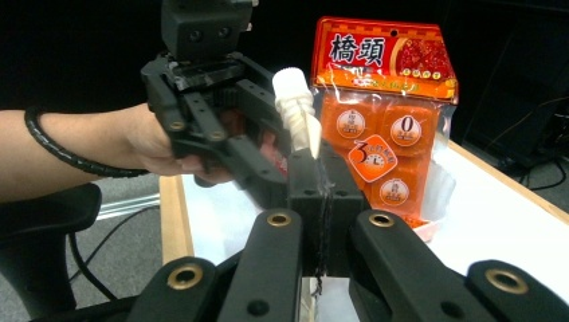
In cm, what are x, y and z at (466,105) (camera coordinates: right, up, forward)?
(93.5, 28.4, 148.6)

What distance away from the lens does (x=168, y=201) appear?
1.568ft

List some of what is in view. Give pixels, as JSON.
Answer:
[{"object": "cap", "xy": [289, 82]}]

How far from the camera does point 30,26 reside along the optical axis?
88.7cm

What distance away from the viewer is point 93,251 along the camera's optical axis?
44.86 inches

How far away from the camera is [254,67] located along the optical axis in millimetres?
208

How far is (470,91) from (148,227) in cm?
164.9

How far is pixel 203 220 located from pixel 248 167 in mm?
306

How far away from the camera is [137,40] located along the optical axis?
3.350 ft

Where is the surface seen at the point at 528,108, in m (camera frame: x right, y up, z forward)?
(1.091, 0.235, 1.293)

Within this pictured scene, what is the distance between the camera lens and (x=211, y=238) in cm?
39.2

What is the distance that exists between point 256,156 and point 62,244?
41.2 centimetres

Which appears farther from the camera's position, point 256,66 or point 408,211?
point 408,211

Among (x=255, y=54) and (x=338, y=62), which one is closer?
(x=338, y=62)

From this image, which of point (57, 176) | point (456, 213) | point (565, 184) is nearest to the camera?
point (57, 176)

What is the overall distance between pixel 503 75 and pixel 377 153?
4.398ft

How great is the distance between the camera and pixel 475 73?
4.568 ft

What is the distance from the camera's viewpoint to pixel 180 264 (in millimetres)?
61
